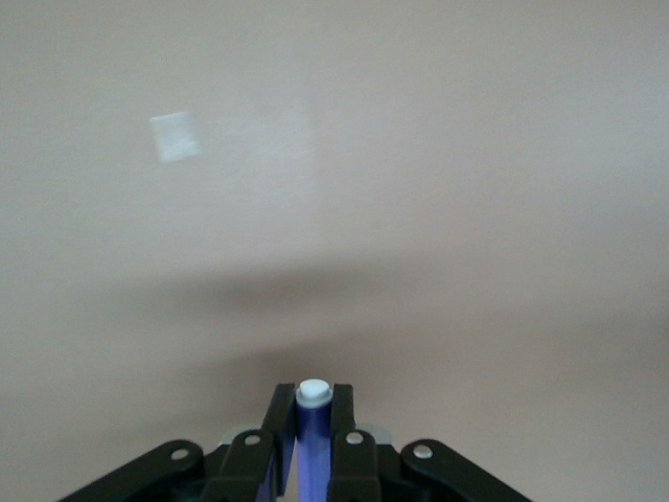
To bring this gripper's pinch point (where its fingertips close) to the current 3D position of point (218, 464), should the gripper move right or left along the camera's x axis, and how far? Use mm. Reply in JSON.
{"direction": "left", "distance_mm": 23}

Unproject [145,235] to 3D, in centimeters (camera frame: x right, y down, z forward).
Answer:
(-13.0, -1.3, 27.4)

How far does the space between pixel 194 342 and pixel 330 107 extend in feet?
0.629

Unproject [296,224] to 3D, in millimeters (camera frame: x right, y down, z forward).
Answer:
(-29, -22, 289)

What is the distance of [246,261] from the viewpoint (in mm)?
286

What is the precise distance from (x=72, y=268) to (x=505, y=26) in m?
0.352

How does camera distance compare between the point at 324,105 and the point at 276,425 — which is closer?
the point at 276,425

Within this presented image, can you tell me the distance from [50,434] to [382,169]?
0.972ft

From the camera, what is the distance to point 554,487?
1.128 feet

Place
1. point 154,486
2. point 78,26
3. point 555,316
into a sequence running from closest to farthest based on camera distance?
point 154,486, point 78,26, point 555,316

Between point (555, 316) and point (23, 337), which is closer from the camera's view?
point (23, 337)

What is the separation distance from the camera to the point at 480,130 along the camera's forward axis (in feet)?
0.993

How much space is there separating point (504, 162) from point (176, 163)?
239 mm

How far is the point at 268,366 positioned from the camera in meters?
0.296

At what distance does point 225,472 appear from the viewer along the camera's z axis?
3.89 inches

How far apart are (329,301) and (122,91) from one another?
198 mm

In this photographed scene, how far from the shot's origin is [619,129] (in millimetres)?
320

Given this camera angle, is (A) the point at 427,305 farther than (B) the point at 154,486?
Yes

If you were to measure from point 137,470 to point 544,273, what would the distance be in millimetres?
311

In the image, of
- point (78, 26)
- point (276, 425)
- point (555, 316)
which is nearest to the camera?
point (276, 425)

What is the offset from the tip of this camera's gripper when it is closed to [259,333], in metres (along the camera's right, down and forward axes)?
(-0.046, -0.006, 0.128)

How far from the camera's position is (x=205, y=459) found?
4.51 inches

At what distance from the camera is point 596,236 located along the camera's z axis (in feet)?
1.072

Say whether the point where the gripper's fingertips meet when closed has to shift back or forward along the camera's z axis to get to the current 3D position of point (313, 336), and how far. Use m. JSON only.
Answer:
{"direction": "forward", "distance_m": 0.134}

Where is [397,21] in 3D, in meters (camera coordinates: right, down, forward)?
(0.043, -0.166, 0.285)

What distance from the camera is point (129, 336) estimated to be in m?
0.279

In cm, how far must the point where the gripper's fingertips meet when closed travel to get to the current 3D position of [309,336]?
13.5
